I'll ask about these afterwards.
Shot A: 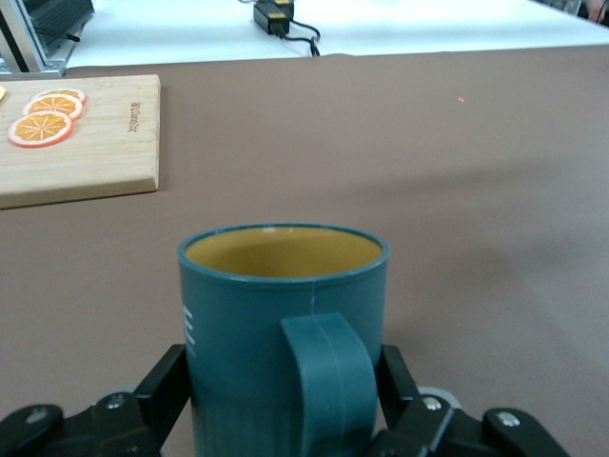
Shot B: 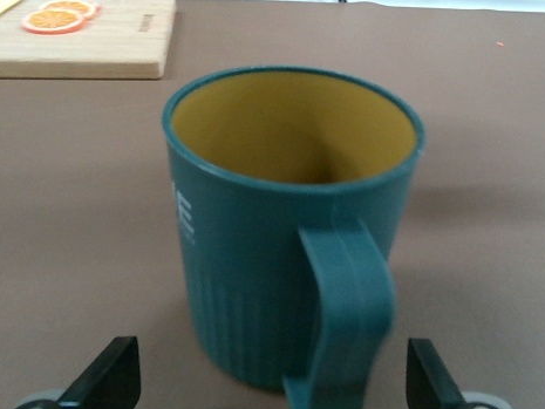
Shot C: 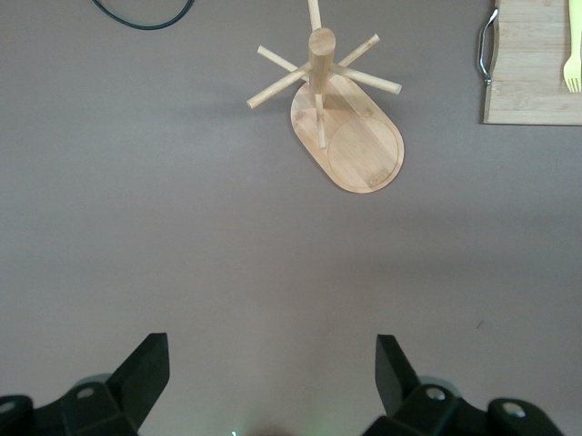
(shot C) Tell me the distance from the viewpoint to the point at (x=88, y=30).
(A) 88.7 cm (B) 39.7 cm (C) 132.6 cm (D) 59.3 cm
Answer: D
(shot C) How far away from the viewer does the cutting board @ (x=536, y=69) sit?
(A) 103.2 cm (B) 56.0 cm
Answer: B
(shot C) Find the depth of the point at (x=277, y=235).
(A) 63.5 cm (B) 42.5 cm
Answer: A
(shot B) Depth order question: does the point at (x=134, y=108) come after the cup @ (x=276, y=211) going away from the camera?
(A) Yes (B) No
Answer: A
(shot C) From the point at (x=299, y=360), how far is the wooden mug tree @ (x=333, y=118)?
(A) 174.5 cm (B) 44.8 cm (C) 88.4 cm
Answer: B
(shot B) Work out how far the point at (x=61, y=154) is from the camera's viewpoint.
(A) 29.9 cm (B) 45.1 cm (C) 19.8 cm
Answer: A
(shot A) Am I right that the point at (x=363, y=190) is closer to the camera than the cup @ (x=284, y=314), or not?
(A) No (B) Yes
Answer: A
